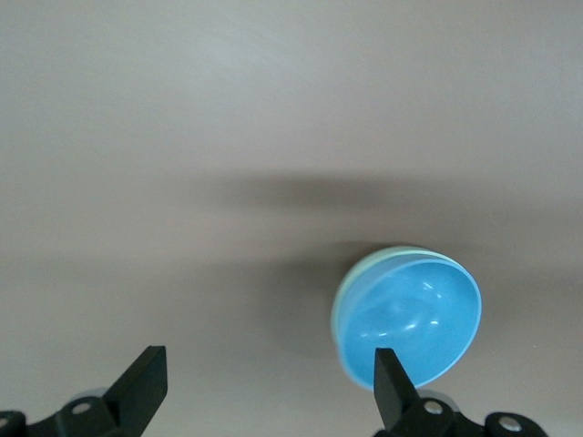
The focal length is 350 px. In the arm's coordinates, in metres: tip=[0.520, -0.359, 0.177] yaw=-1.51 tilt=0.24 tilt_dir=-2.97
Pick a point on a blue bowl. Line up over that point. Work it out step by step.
Blue bowl: at (415, 318)
Where the gripper would land: (277, 225)
Error right in the image: about 0.135 m
Error up in the image: about -0.093 m
Image right, in the arm's axes = (cos(yaw), sin(yaw)) = (cos(-1.51), sin(-1.51)) = (0.061, -0.998)
Image up, in the arm's axes = (-sin(yaw), cos(yaw)) = (0.998, 0.061)
Move = error right * image right + error up * image up = 0.135 * (0.061, -0.998) + (-0.093) * (0.998, 0.061) = (-0.085, -0.140) m
Target = tip + move = (0.520, -0.359) + (-0.085, -0.140) = (0.435, -0.499) m
Length of the move = sqrt((-0.085)^2 + (-0.140)^2) = 0.164 m
Lined up to begin with (within 0.02 m)? 0.164 >= 0.02, so no
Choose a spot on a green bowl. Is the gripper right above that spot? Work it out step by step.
Green bowl: at (350, 284)
Where the gripper would land: (277, 225)
Error right in the image: about 0.062 m
Error up in the image: about -0.039 m
Image right, in the arm's axes = (cos(yaw), sin(yaw)) = (cos(-1.51), sin(-1.51)) = (0.061, -0.998)
Image up, in the arm's axes = (-sin(yaw), cos(yaw)) = (0.998, 0.061)
Move = error right * image right + error up * image up = 0.062 * (0.061, -0.998) + (-0.039) * (0.998, 0.061) = (-0.035, -0.064) m
Target = tip + move = (0.520, -0.359) + (-0.035, -0.064) = (0.485, -0.423) m
Length of the move = sqrt((-0.035)^2 + (-0.064)^2) = 0.073 m
Lined up (within 0.02 m)? 0.073 >= 0.02, so no
